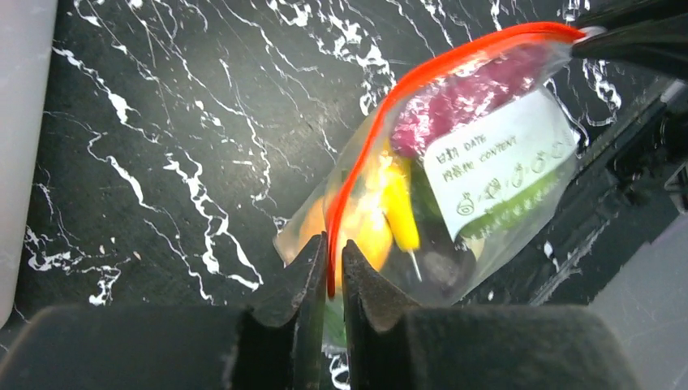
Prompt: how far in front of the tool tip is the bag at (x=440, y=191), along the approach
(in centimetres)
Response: 5cm.

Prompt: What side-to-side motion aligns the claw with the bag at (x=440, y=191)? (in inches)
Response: Right by 2in.

